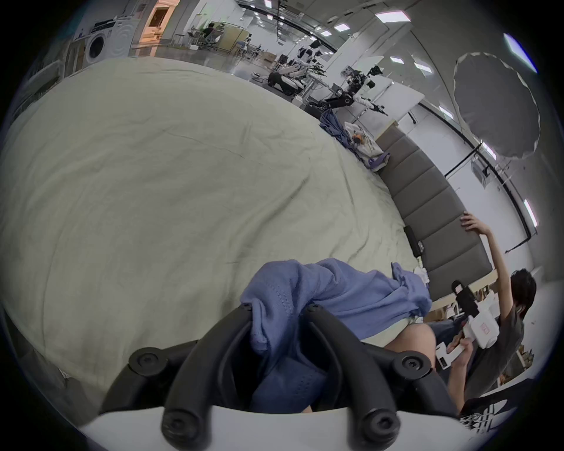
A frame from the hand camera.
Pixel (261, 248) to pixel (396, 159), how far? I need it in metres. Digits only. 1.087
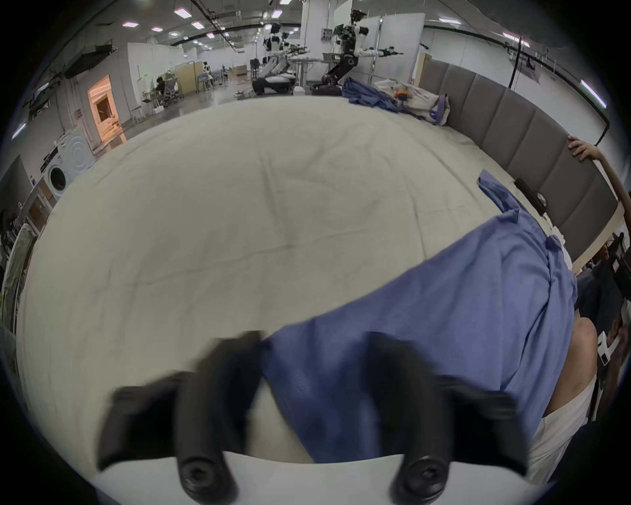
Pixel (258, 275) to pixel (218, 271), how far? I need it in metres. Digits only. 0.035
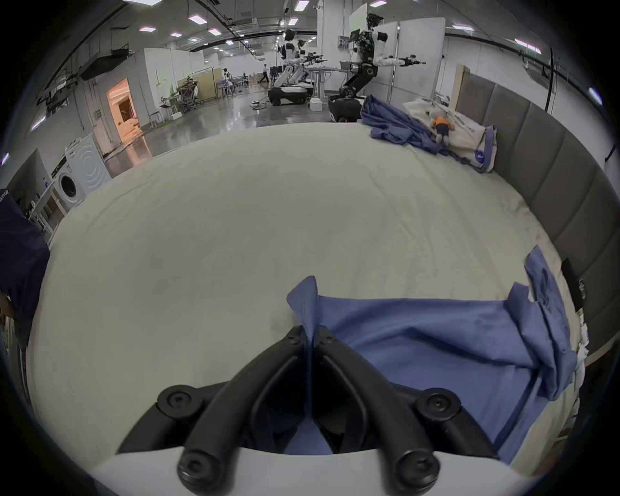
Pixel (464, 241) to pixel (289, 95), how far? I need it in metres. Digits only. 3.626
